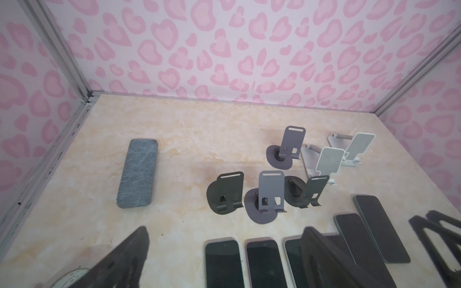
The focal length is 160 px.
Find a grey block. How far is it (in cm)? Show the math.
Pixel: (136, 182)
Edges: (132, 207), (144, 139)
Span in pixels = √((144 − 132)² + (207 − 139)²) = 69 px
Actual span ≈ 16.1 cm
Depth = focal length × actual span / span in pixels = 160 × 16.1 / 69 = 37.3 cm
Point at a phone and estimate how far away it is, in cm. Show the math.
Pixel: (223, 263)
Edges: (205, 265), (241, 263)
Span in pixels = √((241 − 205)² + (265 − 263)²) = 36 px
Actual span ≈ 7.2 cm
Depth = focal length × actual span / span in pixels = 160 × 7.2 / 36 = 32.0 cm
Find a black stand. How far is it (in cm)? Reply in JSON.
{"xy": [224, 190], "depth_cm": 33.4}
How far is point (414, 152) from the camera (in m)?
0.623
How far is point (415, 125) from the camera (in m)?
0.623
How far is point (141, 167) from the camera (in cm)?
38.2
